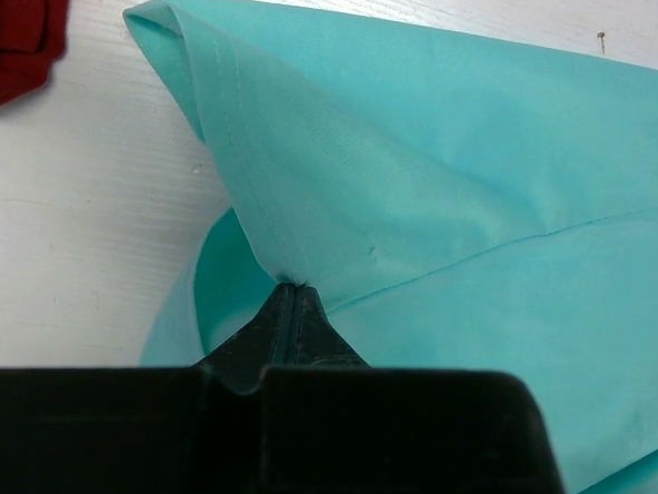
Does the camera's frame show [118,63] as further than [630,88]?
No

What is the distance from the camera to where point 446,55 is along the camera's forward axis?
0.644ft

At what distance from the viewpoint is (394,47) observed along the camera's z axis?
0.191 meters

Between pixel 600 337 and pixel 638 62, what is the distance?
0.150 m

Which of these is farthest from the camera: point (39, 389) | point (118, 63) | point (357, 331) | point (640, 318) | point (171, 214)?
point (640, 318)

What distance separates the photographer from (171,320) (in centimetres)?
22.2

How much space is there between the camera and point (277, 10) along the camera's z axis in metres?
0.181

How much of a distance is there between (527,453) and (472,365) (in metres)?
0.233

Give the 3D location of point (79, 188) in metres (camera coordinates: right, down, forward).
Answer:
(-0.114, -0.027, 0.194)

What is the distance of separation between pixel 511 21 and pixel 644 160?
101 millimetres

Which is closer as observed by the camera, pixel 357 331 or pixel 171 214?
pixel 171 214

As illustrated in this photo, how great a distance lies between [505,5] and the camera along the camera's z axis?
19.7cm

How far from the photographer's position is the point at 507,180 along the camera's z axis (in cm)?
21.9

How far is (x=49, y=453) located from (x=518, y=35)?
23.2 cm

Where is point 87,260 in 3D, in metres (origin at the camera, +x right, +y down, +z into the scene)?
(-0.117, 0.007, 0.206)

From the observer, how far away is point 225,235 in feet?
0.694

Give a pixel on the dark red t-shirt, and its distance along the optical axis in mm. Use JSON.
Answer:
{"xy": [10, 33], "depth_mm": 156}

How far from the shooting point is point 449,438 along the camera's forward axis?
32 millimetres
